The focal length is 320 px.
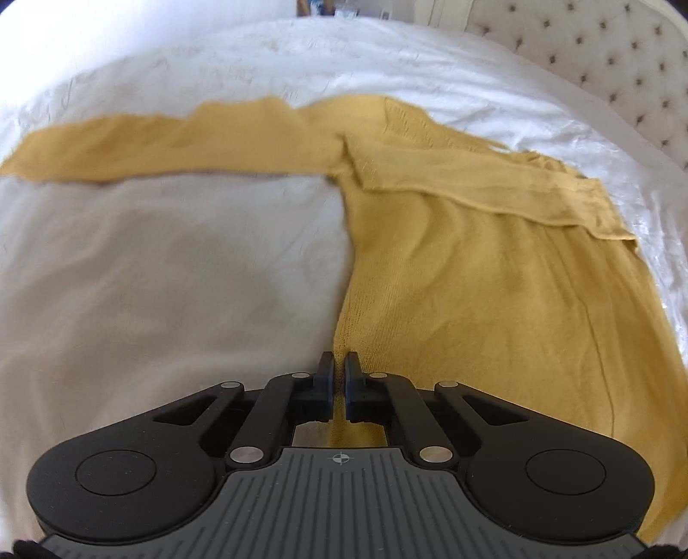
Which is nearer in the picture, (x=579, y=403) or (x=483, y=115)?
(x=579, y=403)

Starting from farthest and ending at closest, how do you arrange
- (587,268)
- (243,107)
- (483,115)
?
(483,115), (243,107), (587,268)

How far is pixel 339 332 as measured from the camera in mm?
168

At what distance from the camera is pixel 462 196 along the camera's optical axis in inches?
10.30

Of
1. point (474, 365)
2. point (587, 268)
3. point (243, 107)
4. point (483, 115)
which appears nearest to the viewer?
point (474, 365)

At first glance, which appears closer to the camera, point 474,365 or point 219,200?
point 474,365

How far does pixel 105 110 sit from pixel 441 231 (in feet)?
1.356

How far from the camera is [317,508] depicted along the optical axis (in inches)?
1.83

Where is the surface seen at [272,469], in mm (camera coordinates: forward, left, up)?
(56, 14, -37)

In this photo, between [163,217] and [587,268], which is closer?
[163,217]

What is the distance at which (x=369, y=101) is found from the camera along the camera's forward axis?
1.122ft

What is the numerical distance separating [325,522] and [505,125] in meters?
0.539

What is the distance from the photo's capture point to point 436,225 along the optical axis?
23.0 cm

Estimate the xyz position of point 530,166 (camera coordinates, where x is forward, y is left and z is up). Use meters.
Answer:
(0.348, -0.249, 0.158)

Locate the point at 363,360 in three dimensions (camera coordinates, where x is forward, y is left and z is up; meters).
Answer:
(0.156, -0.011, -0.036)

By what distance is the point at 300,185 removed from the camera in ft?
0.796

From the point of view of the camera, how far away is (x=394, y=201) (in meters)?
0.241

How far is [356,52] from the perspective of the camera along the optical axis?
49.9cm

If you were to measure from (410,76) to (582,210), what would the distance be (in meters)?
0.351

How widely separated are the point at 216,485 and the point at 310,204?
206mm

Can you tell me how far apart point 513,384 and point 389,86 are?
1.402 ft

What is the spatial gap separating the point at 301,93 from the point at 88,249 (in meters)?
0.305

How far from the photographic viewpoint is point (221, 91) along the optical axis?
0.332 metres
